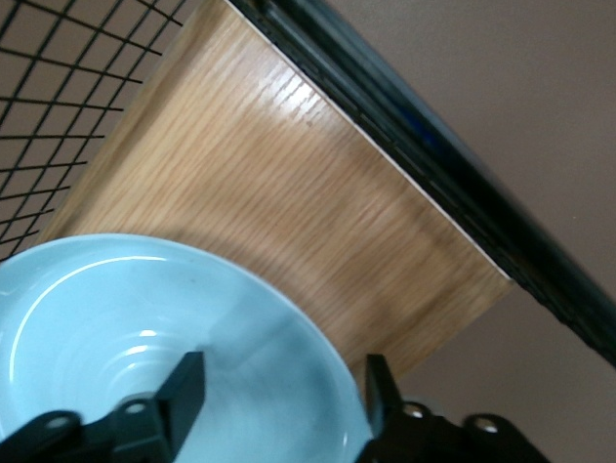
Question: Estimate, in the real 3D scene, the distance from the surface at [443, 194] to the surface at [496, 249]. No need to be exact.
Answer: 25 mm

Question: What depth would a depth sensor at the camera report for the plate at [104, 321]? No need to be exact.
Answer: 157 mm

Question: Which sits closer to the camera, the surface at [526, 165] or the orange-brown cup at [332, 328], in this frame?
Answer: Orange-brown cup not found

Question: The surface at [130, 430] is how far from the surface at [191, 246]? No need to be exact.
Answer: 63 mm

